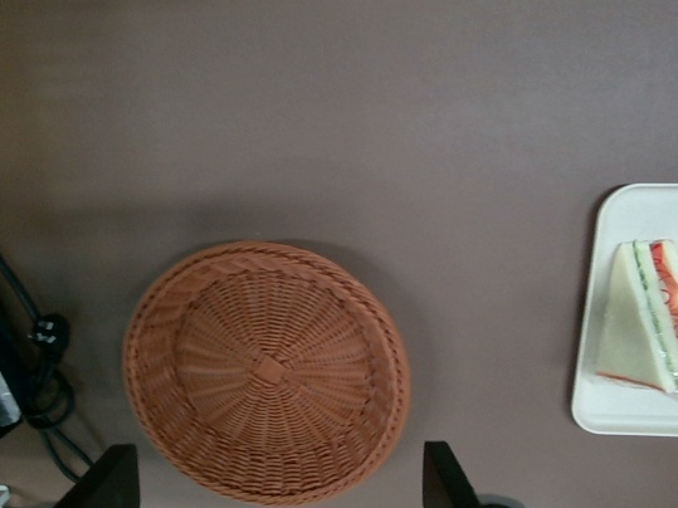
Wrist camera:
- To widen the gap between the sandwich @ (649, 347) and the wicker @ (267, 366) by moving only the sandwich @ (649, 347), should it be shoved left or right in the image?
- right
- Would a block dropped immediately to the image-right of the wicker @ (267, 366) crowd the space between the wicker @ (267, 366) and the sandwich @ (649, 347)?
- yes
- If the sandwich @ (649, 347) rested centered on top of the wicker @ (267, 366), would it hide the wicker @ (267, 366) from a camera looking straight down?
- no
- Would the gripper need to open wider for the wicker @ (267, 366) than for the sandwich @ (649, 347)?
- yes
